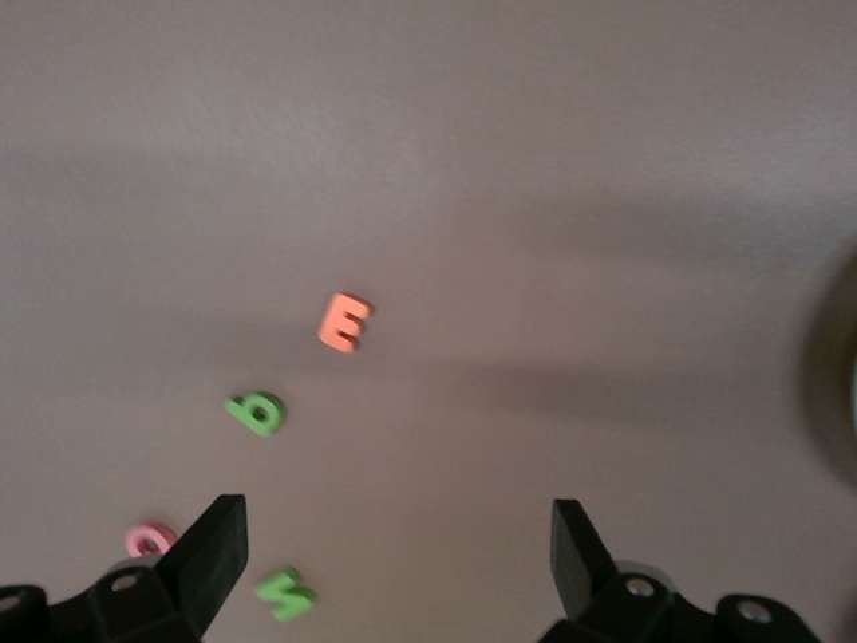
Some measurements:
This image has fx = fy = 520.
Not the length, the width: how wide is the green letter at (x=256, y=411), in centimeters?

It's about 3.1 cm across.

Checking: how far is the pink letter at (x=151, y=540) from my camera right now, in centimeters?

Depth: 36.3 cm.

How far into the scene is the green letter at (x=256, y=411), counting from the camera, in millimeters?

Somewhere near 325 mm.

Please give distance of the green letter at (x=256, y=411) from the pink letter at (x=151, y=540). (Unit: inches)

Just about 5.3 in.

